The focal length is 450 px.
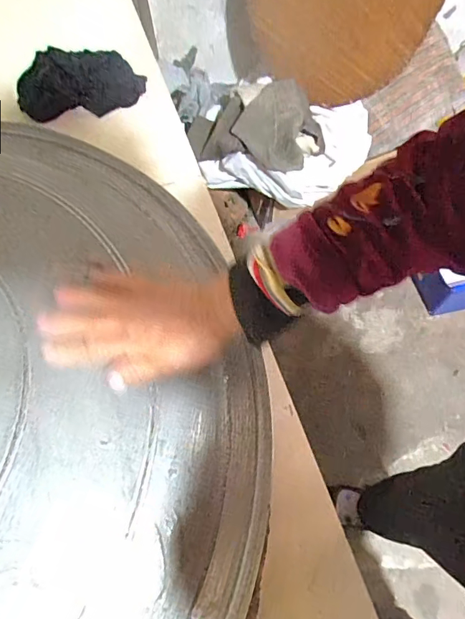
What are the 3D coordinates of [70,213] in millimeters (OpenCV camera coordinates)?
(-171, -101, 477)

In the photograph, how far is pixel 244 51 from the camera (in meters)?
1.205

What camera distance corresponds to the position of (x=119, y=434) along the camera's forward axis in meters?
0.363

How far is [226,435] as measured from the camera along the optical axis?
399mm

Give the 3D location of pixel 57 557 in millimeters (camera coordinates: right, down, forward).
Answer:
(-126, 178, 324)

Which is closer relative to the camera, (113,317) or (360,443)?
(113,317)

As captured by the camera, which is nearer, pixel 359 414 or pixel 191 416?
pixel 191 416

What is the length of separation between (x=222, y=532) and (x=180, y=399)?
113 millimetres

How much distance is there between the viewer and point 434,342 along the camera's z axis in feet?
3.987

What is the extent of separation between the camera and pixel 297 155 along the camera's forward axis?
106.8 cm

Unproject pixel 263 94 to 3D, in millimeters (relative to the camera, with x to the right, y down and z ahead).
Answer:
(73, -513, 1075)

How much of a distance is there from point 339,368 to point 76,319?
2.978ft

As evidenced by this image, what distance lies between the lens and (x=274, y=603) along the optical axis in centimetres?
40.6

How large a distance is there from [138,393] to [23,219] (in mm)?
232

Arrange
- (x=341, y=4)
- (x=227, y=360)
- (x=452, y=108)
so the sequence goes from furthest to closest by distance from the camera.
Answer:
(x=452, y=108) > (x=341, y=4) > (x=227, y=360)

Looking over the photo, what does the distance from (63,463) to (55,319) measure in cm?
12.2

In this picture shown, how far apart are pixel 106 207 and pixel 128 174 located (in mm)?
56

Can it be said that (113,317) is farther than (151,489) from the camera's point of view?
Yes

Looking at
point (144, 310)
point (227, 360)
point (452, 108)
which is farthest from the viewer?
point (452, 108)

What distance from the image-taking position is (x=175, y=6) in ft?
3.465

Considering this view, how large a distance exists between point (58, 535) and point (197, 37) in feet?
3.867

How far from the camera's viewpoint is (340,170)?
115.3 centimetres

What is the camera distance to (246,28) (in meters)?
1.128
